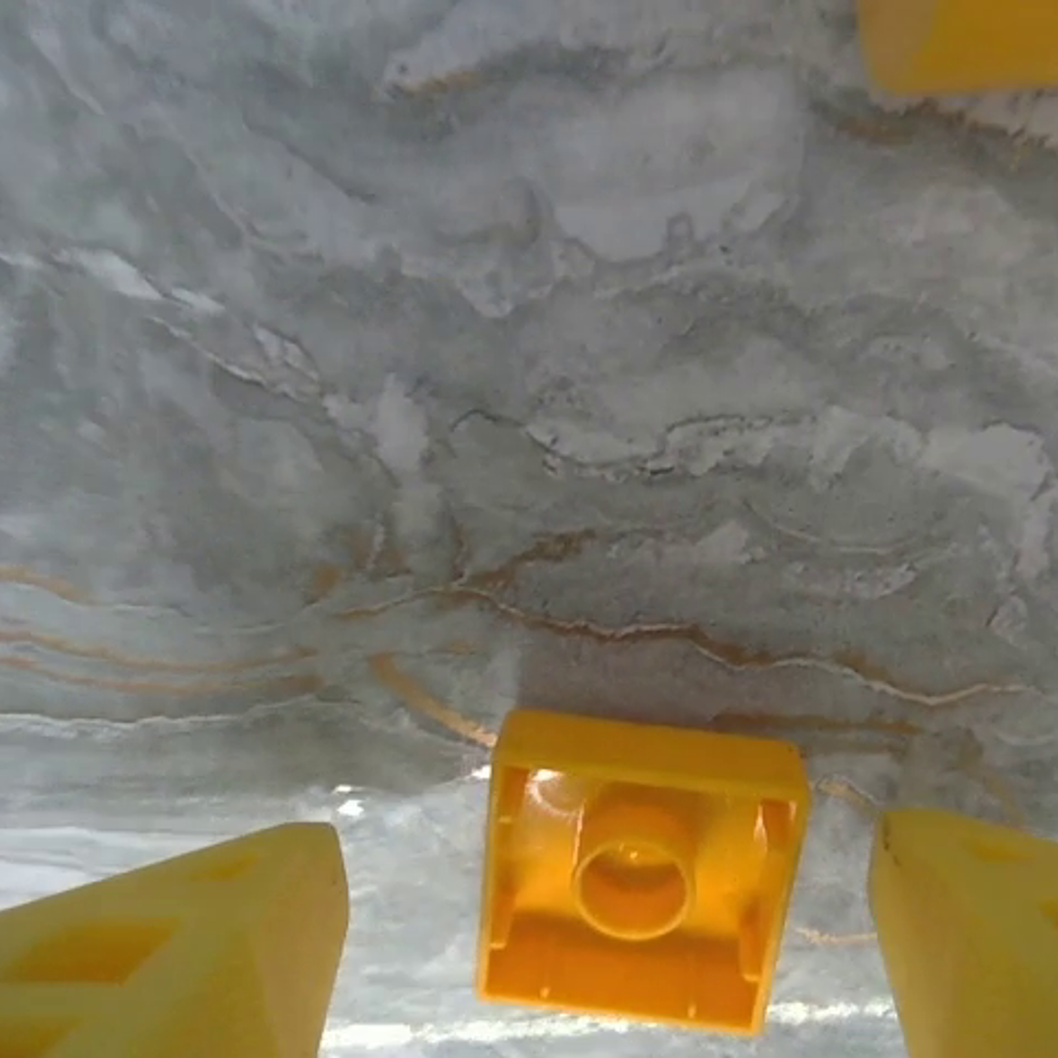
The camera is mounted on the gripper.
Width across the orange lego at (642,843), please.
Around 3.1 centimetres.
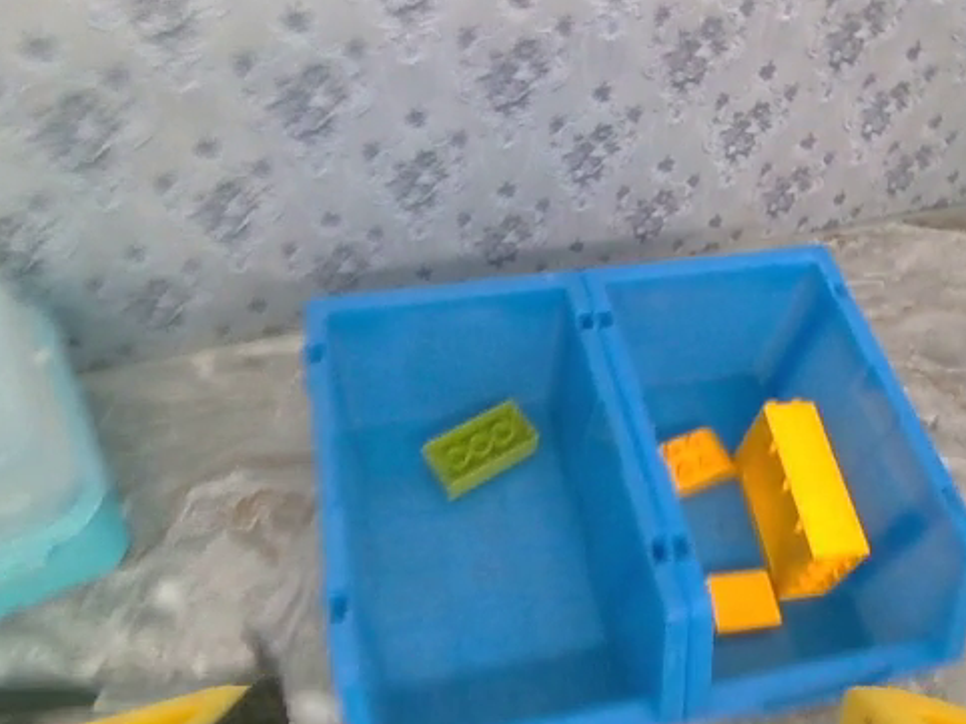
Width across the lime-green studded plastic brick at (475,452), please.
Around 3.8 centimetres.
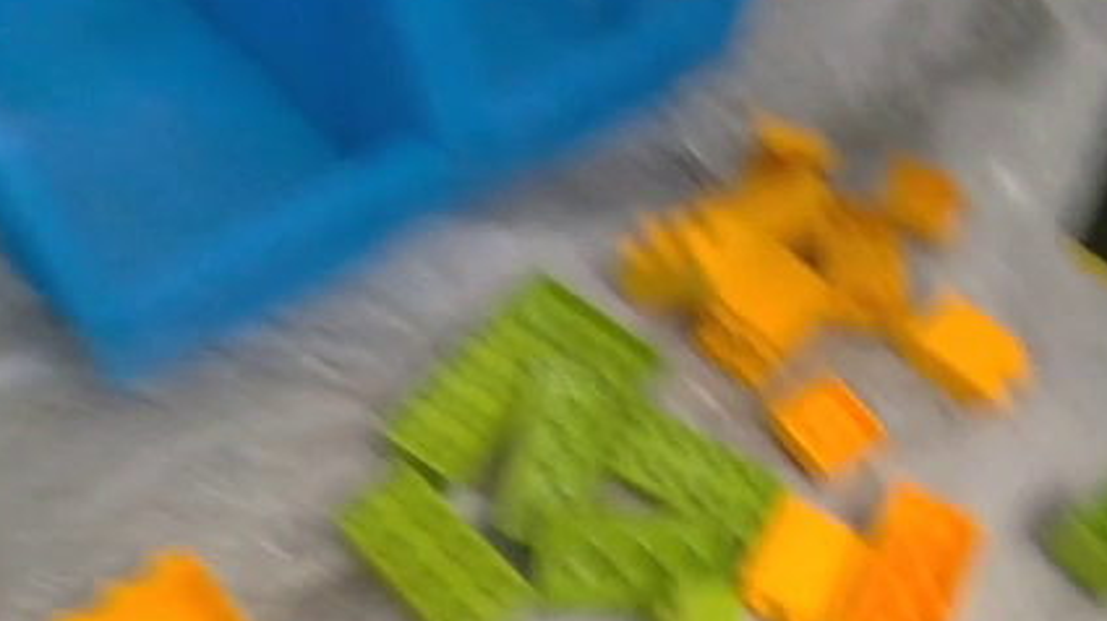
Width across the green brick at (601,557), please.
Around 3.1 centimetres.
